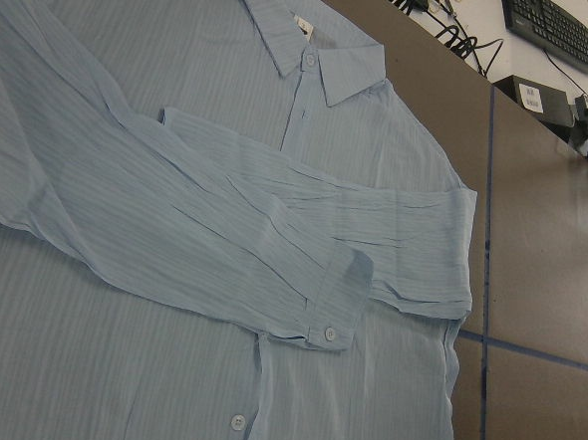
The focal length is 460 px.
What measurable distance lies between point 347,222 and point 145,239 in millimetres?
222

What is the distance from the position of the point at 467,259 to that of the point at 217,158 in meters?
0.355

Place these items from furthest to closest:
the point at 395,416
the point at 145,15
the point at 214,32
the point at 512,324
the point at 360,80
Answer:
the point at 512,324
the point at 360,80
the point at 395,416
the point at 214,32
the point at 145,15

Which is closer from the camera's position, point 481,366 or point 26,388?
point 26,388

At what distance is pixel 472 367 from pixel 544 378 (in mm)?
184

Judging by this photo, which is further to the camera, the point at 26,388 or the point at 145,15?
the point at 145,15

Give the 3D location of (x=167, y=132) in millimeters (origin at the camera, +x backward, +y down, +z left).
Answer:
(-389, -73, 106)

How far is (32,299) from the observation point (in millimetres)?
309

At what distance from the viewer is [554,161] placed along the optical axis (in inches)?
32.81

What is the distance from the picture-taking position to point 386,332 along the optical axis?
50.6 cm

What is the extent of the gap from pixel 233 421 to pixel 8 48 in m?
0.332

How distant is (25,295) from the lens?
0.307 m

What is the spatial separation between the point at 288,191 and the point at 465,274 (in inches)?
10.51

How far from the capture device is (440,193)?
1.989 ft

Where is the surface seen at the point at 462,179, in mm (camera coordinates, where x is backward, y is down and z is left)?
(-649, -56, -235)

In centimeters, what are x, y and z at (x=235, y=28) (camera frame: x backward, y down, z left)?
(-45.2, -18.7, 5.7)

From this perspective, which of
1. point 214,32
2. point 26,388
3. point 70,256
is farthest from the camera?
point 214,32

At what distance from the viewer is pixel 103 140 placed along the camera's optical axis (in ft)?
1.165

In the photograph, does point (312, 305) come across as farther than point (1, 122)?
Yes

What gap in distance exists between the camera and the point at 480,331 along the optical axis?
61.3 centimetres

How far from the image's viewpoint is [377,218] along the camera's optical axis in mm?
527

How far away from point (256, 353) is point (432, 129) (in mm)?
389

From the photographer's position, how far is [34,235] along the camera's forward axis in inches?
12.42
